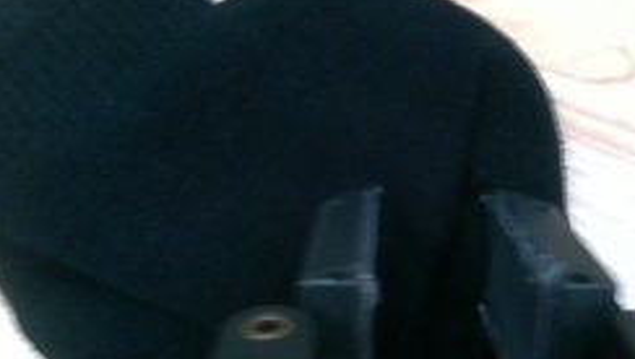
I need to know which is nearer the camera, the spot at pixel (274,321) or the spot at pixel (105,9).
the spot at pixel (274,321)

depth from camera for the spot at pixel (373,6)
11.9 centimetres

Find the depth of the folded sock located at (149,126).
10.8 centimetres

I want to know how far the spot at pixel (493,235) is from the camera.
8.9 centimetres

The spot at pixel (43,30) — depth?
12.2 centimetres

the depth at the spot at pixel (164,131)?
10.7 centimetres

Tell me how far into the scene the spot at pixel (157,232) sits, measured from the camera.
10.0 centimetres

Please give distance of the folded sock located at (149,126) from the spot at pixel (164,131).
0.3 centimetres

